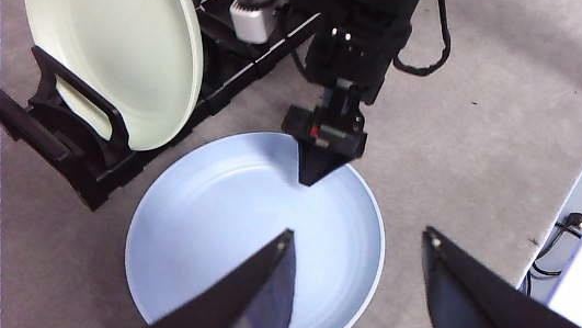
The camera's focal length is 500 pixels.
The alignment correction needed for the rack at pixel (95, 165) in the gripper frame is 22 cm to the left and 9 cm down.
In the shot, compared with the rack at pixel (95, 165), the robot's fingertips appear lower.
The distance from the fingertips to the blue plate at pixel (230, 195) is 32 cm.
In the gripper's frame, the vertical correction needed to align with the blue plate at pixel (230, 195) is 12 cm down.
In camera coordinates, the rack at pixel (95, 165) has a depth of 42 cm.
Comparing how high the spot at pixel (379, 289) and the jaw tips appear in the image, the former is lower.
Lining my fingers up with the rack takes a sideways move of 22 cm to the left.
